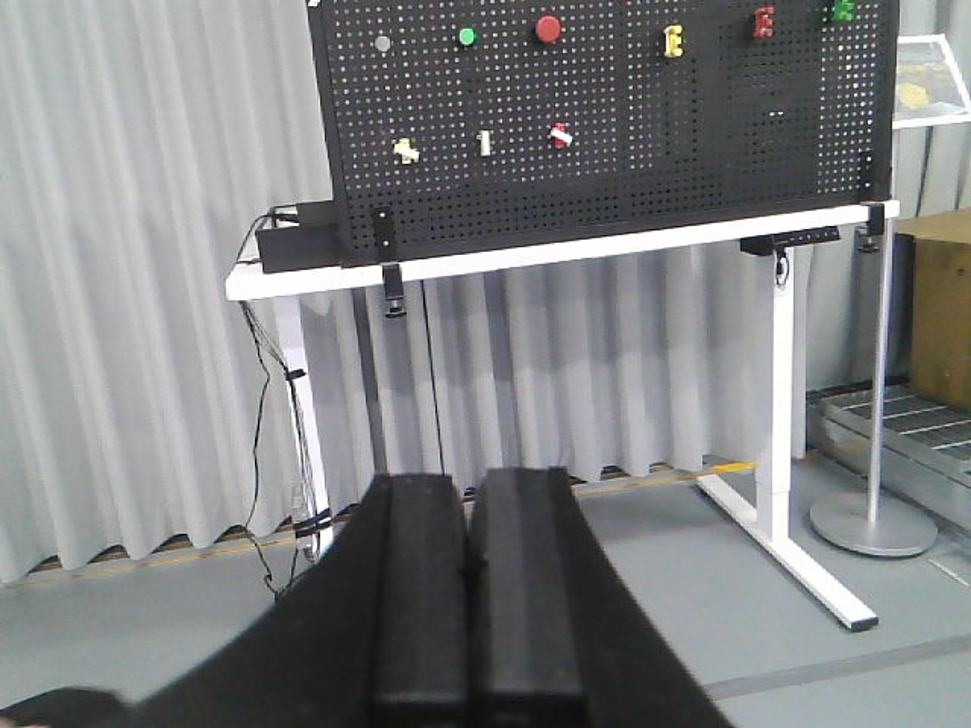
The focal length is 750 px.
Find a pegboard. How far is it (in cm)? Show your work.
Position in the image: (744, 128)
Edge pixels: (326, 132), (889, 132)
Span in the image = 889 - 326 = 563 px
Actual span: about 96.9 cm
Distance = focal length * actual span / span in the image = 750 * 96.9 / 563 = 129.1 cm
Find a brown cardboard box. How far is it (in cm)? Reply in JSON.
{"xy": [942, 272], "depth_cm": 196.9}
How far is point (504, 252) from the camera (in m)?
1.224
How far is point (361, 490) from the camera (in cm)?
203.2
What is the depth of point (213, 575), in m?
1.904
